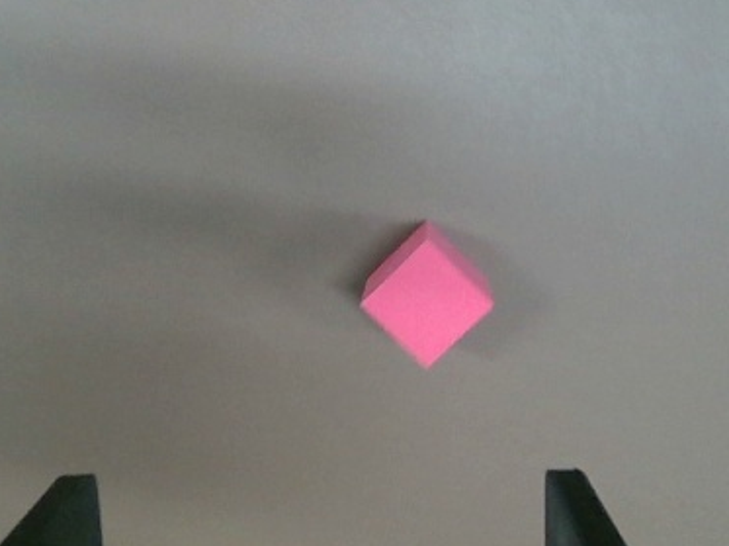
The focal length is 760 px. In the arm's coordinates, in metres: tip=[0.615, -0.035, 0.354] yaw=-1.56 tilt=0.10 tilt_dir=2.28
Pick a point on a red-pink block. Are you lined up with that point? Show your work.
Red-pink block: pixel (428, 294)
Going straight down, the gripper lands at: (391, 202)
Offset right in the image ~ 0.024 m
Offset up in the image ~ -0.048 m
Image right, in the arm's axes = (cos(yaw), sin(yaw)) = (cos(-1.56), sin(-1.56)) = (0.011, -1.000)
Image up, in the arm's axes = (-sin(yaw), cos(yaw)) = (1.000, 0.011)
Move = offset right * image right + offset up * image up = 0.024 * (0.011, -1.000) + (-0.048) * (1.000, 0.011) = (-0.048, -0.025) m
New position = tip + move = (0.615, -0.035) + (-0.048, -0.025) = (0.567, -0.060) m
Distance to move = sqrt((-0.048)**2 + (-0.025)**2) = 0.054 m
Lined up (within 0.02 m)? 0.054 >= 0.02, so no
